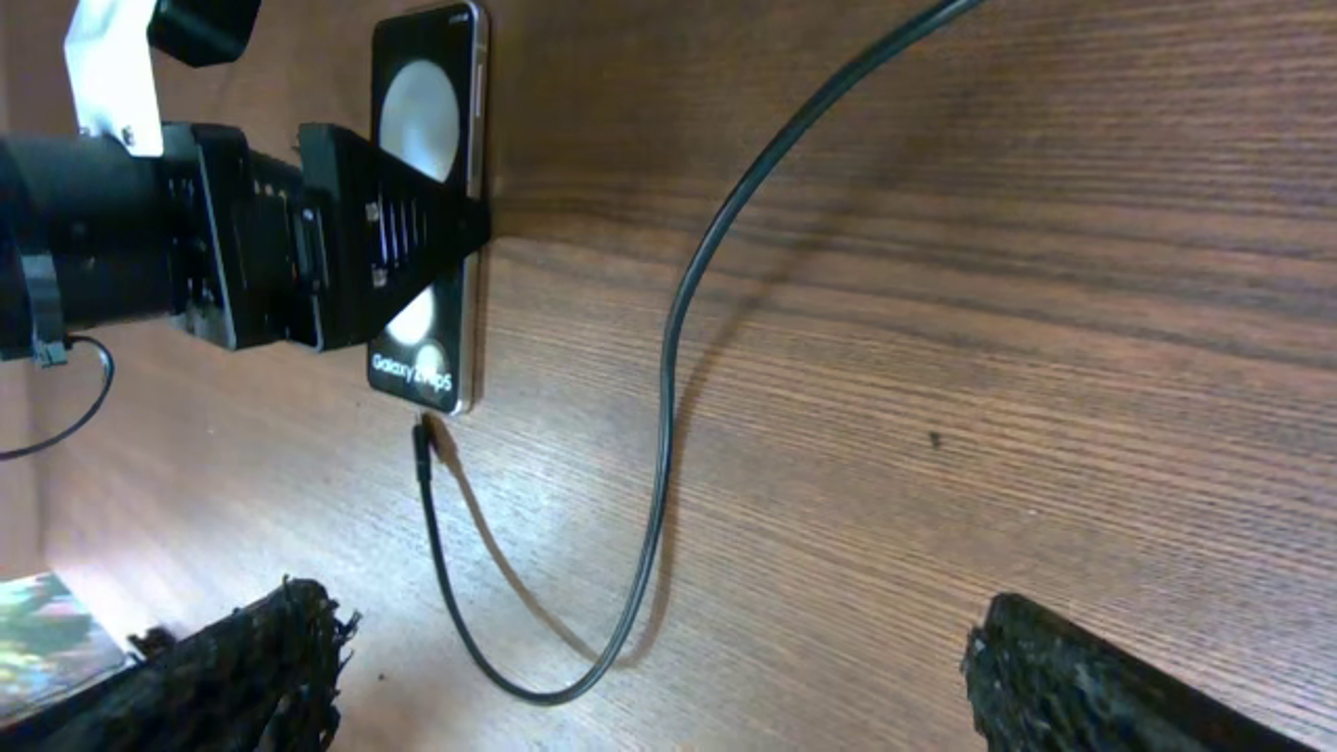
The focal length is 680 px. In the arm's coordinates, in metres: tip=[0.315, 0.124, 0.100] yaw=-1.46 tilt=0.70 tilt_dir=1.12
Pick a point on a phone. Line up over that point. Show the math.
Phone: pixel (429, 44)
Where the gripper would land: (897, 478)
Offset right in the image ≈ -0.190 m
Offset up in the image ≈ 0.154 m
Image right, in the arm's axes = (cos(yaw), sin(yaw)) = (cos(-1.46), sin(-1.46)) = (0.111, -0.994)
Image up, in the arm's axes = (-sin(yaw), cos(yaw)) = (0.994, 0.111)
Move = offset right × image right + offset up × image up = -0.190 × (0.111, -0.994) + 0.154 × (0.994, 0.111) = (0.132, 0.206) m
Goal = tip + move = (0.315, 0.124) + (0.132, 0.206) = (0.447, 0.330) m
Distance to move = √(0.132² + 0.206²) = 0.245 m
Lined up before moving (within 0.02 m)? 0.245 ≥ 0.02, so no
